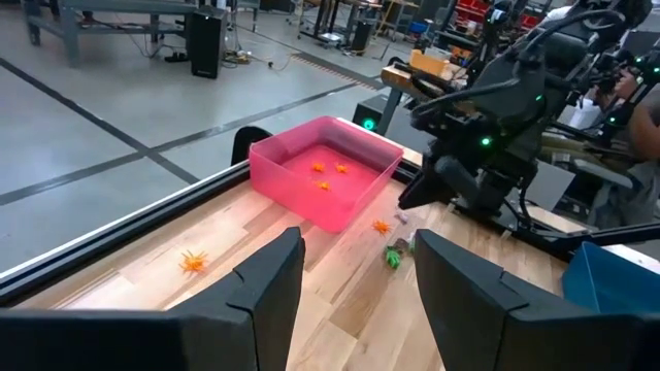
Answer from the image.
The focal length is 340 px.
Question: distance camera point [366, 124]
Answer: 225 cm

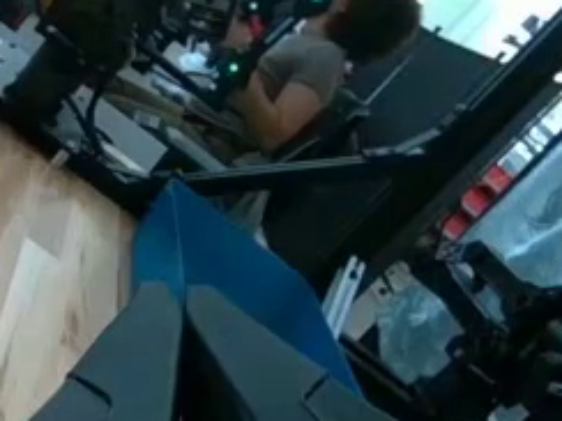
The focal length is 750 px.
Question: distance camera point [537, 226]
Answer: 299 cm

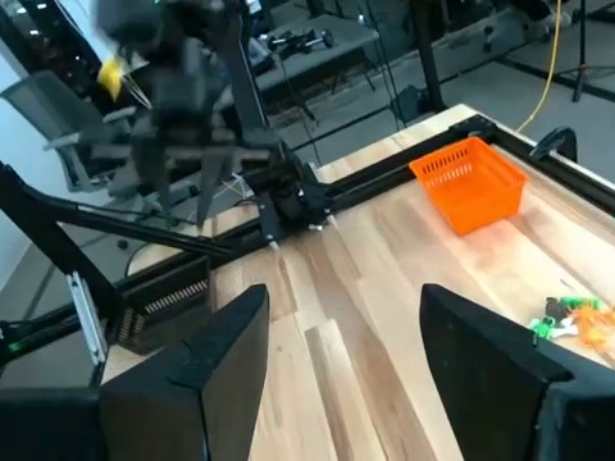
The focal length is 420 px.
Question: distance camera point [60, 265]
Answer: 67 cm

